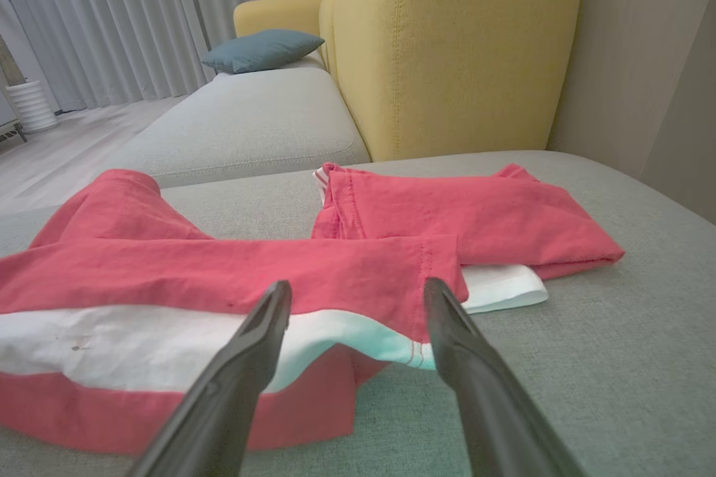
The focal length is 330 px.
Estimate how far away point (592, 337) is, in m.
0.20
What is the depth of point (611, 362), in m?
0.18
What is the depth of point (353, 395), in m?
0.16
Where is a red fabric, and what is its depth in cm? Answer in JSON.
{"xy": [516, 219], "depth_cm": 24.1}
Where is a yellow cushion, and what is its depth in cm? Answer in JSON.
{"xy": [448, 64], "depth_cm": 48.7}
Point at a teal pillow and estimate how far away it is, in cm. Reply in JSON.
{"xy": [264, 51], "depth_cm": 147.7}
